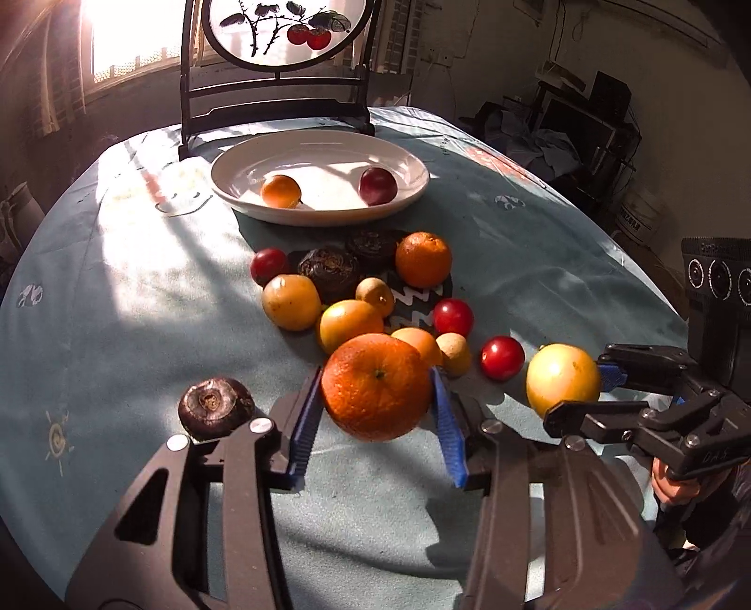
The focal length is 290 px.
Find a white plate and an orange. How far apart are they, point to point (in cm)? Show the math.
White plate: at (327, 162), depth: about 35.6 cm
Orange: at (376, 388), depth: about 9.6 cm
Gap in the image plane: about 22.4 cm
Depth gap = 35.6 - 9.6 = 26.0 cm
Straight-line distance = sqrt(gap in the image plane^2 + depth gap^2) = sqrt(22.4^2 + 26.0^2) = 34.3 cm
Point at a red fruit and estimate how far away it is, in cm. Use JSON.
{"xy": [501, 356], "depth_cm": 16.9}
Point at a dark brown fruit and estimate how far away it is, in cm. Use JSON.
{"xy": [212, 407], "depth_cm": 12.1}
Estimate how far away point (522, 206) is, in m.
0.35
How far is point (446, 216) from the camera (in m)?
0.31
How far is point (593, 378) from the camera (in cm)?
9.7
